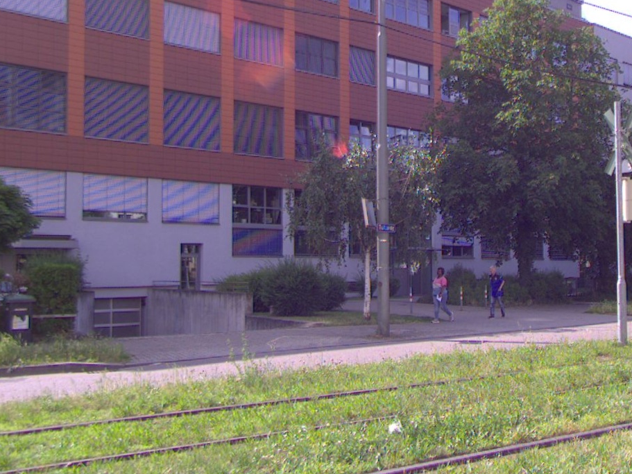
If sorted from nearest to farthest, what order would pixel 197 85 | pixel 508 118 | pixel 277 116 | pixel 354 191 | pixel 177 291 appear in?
pixel 354 191, pixel 508 118, pixel 177 291, pixel 197 85, pixel 277 116

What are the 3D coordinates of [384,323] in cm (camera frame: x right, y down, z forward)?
(185, 223, 1814)

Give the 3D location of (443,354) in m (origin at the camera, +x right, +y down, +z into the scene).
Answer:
(1.99, 1.76, 10.42)

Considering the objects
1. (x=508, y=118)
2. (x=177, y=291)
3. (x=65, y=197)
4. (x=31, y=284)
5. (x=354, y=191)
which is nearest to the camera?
(x=31, y=284)

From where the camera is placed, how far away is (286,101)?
38.0 m

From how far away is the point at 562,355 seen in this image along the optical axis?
407 inches

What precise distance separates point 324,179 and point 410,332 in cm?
593

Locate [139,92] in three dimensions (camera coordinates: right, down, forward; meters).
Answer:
(-8.23, -6.59, 34.09)

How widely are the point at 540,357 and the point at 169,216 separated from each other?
2665 centimetres

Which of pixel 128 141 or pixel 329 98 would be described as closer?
pixel 128 141

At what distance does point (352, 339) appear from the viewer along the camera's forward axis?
1542 cm

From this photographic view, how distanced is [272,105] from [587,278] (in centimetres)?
1927

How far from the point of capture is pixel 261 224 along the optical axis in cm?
3720

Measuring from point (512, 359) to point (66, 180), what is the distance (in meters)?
26.6

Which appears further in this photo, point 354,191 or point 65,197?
point 65,197

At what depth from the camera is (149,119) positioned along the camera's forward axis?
112ft

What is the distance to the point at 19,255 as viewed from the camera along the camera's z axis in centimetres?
3251

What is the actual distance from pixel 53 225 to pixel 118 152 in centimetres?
427

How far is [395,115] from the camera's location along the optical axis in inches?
1654

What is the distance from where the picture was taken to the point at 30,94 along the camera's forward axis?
31.7 metres

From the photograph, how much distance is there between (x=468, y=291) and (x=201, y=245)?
1372 centimetres

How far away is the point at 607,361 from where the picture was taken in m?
9.39

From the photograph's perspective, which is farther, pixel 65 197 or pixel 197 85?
pixel 197 85
